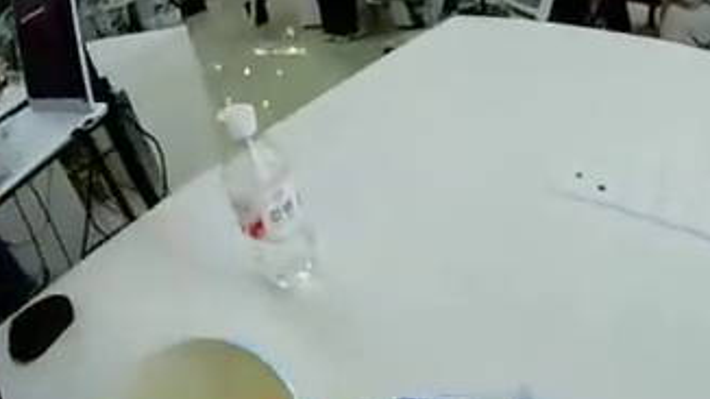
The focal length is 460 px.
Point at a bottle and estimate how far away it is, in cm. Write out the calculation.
Position in the image: (266, 206)
Opposite edges: (234, 206), (293, 183)
Apparent span = √((293 − 234)² + (206 − 183)²) = 63 px
True span ≈ 5.5 cm
Depth = focal length × true span / apparent span = 460 × 5.5 / 63 = 40.2 cm
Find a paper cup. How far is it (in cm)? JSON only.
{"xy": [194, 387], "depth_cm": 14.0}
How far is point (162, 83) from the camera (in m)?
2.014
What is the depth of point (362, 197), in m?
0.535
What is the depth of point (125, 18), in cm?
500.0
